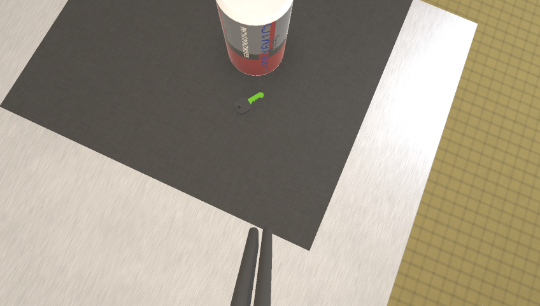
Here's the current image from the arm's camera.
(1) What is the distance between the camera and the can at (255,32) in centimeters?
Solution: about 23.0 cm
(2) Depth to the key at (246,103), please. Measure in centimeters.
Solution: about 31.5 cm
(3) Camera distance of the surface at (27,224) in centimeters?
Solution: about 28.9 cm
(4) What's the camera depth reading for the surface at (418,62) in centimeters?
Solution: about 33.7 cm
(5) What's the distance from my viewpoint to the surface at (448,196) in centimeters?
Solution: about 112.3 cm
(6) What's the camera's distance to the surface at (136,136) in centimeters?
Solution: about 30.7 cm
